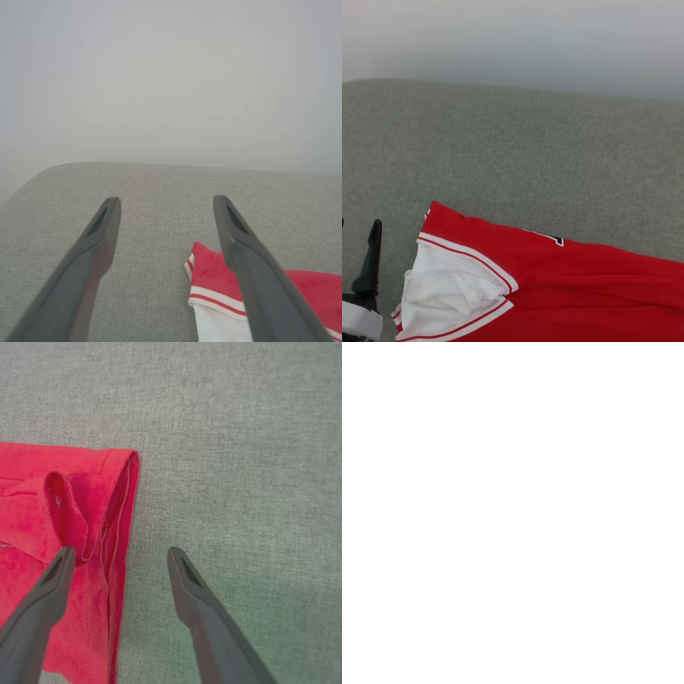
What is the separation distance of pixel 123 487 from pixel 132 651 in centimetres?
8.8

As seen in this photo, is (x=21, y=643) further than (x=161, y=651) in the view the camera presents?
No

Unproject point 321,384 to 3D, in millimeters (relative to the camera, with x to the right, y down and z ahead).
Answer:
(79, -69, 142)

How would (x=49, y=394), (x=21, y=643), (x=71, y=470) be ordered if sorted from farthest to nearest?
1. (x=49, y=394)
2. (x=71, y=470)
3. (x=21, y=643)

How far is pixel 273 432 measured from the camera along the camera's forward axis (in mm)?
137

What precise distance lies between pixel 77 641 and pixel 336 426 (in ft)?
0.57

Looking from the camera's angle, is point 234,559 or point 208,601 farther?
point 234,559

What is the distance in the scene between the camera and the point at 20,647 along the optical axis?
0.05m

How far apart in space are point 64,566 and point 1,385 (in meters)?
0.17

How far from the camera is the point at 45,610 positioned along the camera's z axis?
6.7 centimetres

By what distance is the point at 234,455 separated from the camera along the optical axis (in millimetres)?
136

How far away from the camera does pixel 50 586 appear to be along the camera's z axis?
74 mm

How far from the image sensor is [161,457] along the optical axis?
5.43 inches

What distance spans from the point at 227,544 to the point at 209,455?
4.9 centimetres

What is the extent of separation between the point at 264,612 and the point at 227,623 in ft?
0.19

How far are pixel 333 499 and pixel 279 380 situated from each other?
2.79 inches

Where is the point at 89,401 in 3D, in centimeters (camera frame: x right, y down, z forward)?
(-5.3, -7.4, 14.7)

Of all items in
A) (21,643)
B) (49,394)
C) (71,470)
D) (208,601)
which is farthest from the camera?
(49,394)

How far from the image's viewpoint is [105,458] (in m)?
0.12

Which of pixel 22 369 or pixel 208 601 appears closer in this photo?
pixel 208 601

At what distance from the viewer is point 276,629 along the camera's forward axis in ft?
0.40

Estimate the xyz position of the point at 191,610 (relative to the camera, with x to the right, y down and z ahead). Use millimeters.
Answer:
(7, 33, 83)

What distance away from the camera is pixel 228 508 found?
131 millimetres
